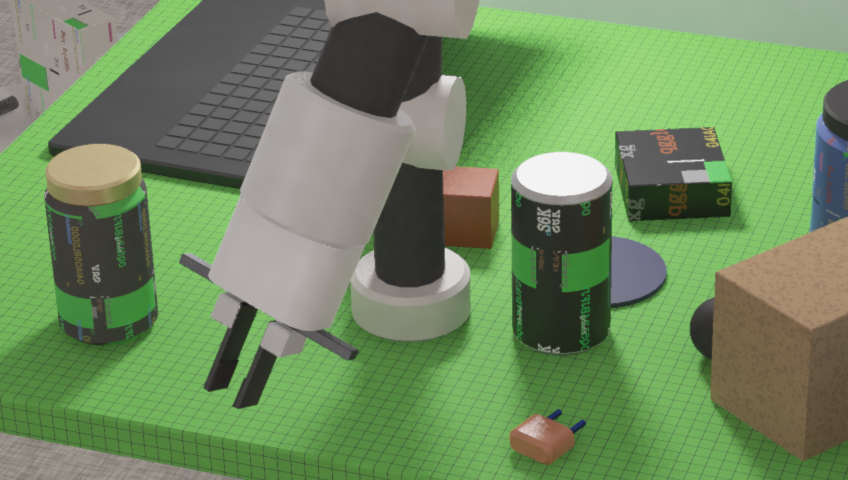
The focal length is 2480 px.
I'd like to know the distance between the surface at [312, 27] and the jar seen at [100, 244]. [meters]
0.49 metres
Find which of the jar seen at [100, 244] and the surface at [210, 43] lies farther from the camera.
The surface at [210, 43]
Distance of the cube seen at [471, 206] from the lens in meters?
1.75 metres
